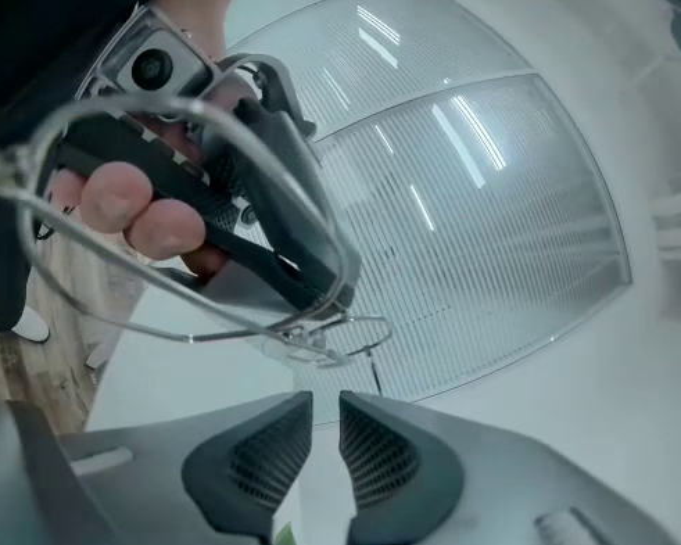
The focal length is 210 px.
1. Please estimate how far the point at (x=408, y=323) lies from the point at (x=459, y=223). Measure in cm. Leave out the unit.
38.2
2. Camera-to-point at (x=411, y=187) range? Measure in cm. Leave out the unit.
67.7
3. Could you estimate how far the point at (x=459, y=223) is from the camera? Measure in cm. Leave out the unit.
65.9
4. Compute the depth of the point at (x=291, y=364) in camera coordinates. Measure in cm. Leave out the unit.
74.0
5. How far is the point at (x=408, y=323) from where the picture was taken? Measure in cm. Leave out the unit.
69.3
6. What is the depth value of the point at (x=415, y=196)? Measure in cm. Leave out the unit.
67.6
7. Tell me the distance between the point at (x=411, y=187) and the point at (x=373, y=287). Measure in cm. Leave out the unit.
36.3
